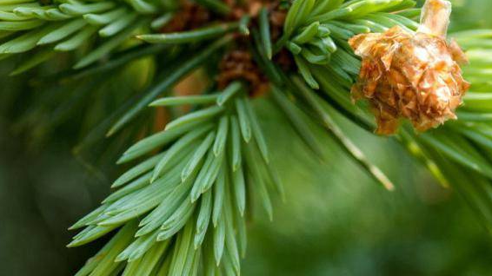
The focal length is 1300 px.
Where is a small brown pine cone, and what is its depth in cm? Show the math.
Location: (411, 72)
Edge pixels: (382, 134), (444, 1)
Size in pixels = √((444 - 382)² + (134 - 1)²) = 147 px
Real size ≈ 1.4 cm
Distance = focal length × real size / size in pixels = 1300 × 1.4 / 147 = 12.4 cm
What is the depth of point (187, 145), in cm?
13.9
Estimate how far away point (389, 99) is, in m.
0.127
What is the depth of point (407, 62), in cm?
12.5
